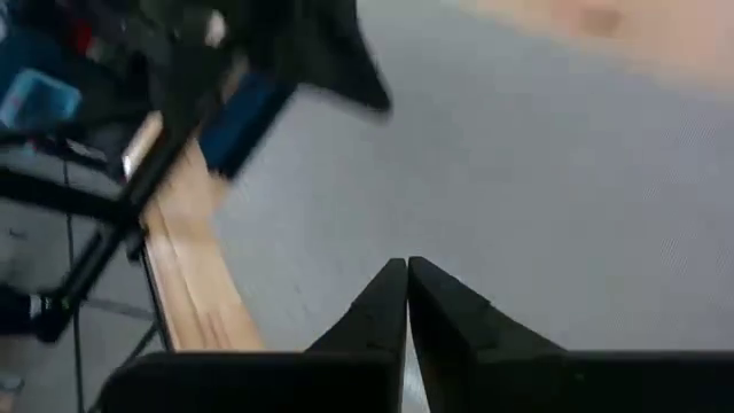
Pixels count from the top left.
Out of the spot at pixel column 614, row 239 and the spot at pixel column 475, row 242, the one further from the camera is the spot at pixel column 475, row 242.
Of the spot at pixel column 173, row 188 and the spot at pixel column 475, row 31, the shallower in depth is the spot at pixel column 475, row 31.
Measured from the camera, the closer of the spot at pixel column 264, row 46 and the spot at pixel column 590, row 145 is the spot at pixel column 264, row 46.
The spot at pixel column 389, row 168 lies at roughly 12.9 inches from the camera.
The straight-line distance between the spot at pixel column 264, row 46 and the spot at pixel column 173, row 188 is 16.4 inches.
distance from the spot at pixel column 590, row 145 to the spot at pixel column 475, row 31 is roughly 5.8 inches
The spot at pixel column 614, row 239 lies at a distance from the spot at pixel column 475, row 242 of about 3.3 inches.
